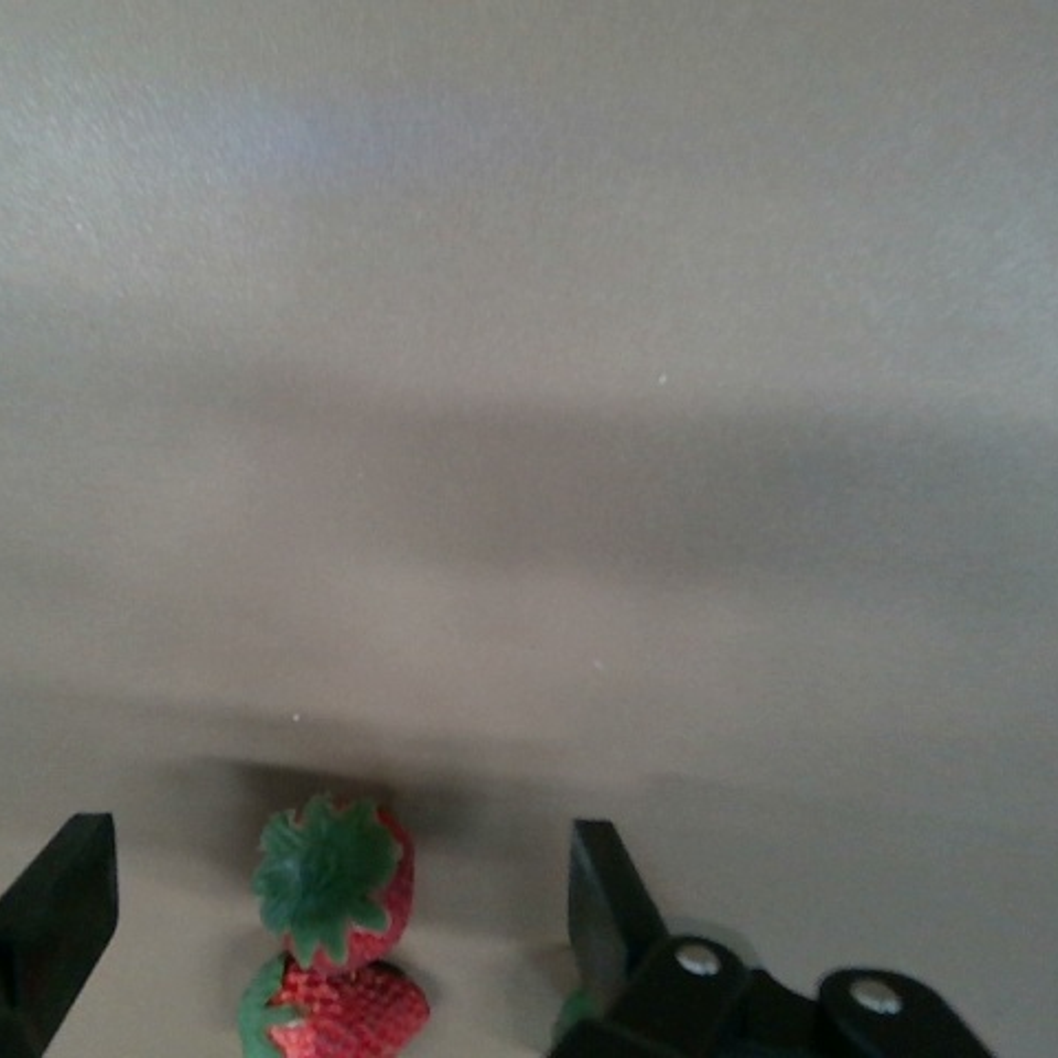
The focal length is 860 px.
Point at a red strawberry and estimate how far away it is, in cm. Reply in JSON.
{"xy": [336, 880], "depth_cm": 16.0}
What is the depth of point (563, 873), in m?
0.18
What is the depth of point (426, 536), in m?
0.16
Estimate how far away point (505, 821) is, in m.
0.18
